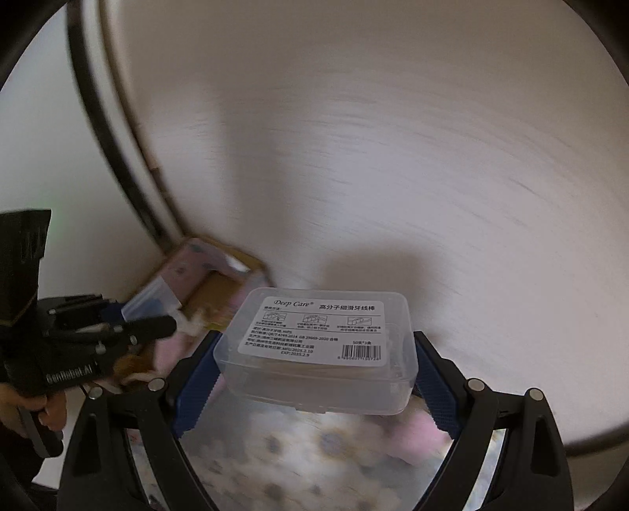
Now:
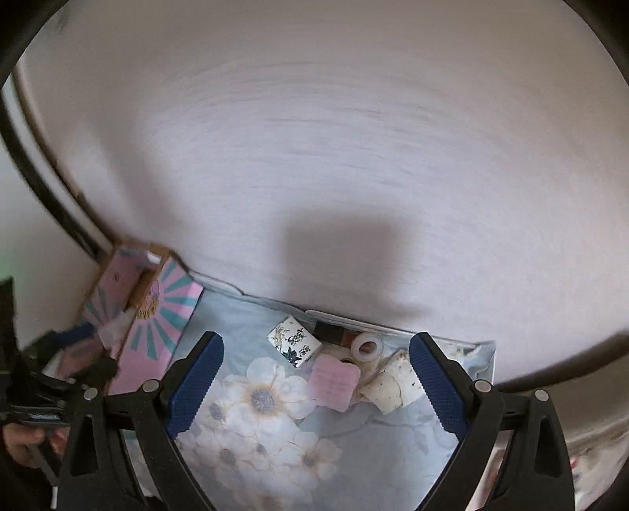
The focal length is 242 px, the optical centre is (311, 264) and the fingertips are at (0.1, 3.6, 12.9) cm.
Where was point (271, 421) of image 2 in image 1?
[336, 465]
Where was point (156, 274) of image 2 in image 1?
[240, 288]
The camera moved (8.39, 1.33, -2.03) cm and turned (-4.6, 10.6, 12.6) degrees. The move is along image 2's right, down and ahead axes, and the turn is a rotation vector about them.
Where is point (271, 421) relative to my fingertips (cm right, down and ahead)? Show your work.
Match in image 1: (336, 465)
Lens distortion: too large to triangulate
Depth by eye: about 24.3 cm
Right of the camera: about -4.8 cm
Down from the camera: about 18.9 cm
From the fingertips = (right, down, depth) - fingertips = (-4.8, 18.9, 24.3) - (0.1, 3.6, 12.9) = (-4.9, 15.3, 11.4) cm
Between the fingers? no
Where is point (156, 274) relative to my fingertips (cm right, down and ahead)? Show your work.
Match in image 1: (240, 288)
Lens distortion: too large to triangulate
Depth by eye: about 28.6 cm
Right of the camera: about -21.6 cm
Down from the camera: about 1.5 cm
From the fingertips = (right, down, depth) - fingertips = (-21.6, 1.5, 28.6) - (0.1, 3.6, 12.9) = (-21.7, -2.1, 15.7) cm
Between the fingers? no
